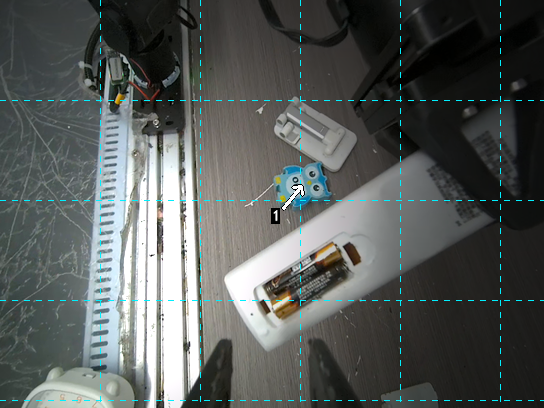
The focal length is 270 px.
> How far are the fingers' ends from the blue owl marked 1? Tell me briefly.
Around 26.9 cm to the blue owl marked 1.
